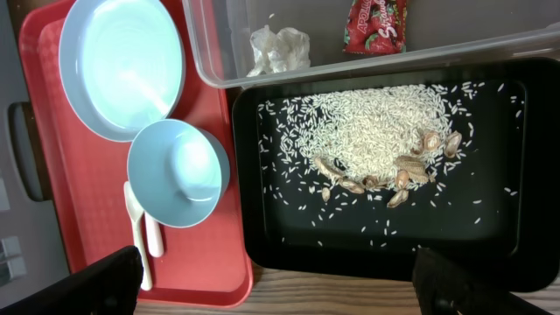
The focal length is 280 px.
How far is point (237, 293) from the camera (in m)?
0.352
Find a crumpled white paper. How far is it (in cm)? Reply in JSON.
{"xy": [279, 45], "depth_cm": 22.2}
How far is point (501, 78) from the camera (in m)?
0.241
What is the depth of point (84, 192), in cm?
41.1
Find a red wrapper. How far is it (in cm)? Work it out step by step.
Location: (374, 24)
Opposite edges: (346, 27), (405, 27)
Apparent size = 405 − 346 = 59 px
Physical size ≈ 5.2 cm
Distance = focal length × physical size ÷ apparent size = 280 × 5.2 ÷ 59 = 24.7 cm
